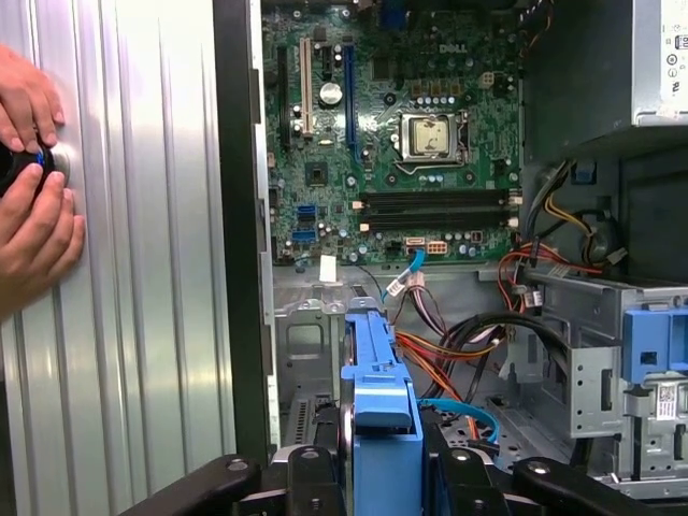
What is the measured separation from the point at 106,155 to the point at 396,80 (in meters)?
0.29

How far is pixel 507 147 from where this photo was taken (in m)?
0.41

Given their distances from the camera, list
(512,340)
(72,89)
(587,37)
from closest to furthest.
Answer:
1. (587,37)
2. (512,340)
3. (72,89)

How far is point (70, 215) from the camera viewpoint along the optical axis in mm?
400

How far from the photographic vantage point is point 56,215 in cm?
38.4

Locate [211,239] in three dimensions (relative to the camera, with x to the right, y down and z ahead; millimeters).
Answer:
(-131, -24, 421)

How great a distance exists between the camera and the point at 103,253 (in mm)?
417

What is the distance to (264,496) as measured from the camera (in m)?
0.10

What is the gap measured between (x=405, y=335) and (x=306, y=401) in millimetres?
121

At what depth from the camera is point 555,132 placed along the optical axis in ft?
1.19

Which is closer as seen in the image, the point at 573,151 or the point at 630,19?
the point at 630,19

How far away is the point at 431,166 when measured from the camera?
40.7cm

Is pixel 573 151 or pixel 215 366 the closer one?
pixel 573 151

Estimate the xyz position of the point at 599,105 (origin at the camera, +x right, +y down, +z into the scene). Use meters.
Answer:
(0.183, -0.113, 0.302)

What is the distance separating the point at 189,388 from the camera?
1.415 feet

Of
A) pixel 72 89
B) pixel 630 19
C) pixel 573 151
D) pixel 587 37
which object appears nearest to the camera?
pixel 630 19

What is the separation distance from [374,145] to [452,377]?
0.25 m

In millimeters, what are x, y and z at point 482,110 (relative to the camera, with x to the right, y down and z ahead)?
(133, -147, 407)

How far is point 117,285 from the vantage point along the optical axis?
0.42m

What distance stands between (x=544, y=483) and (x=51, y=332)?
46.7 cm

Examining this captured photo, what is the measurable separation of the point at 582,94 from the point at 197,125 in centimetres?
33.7
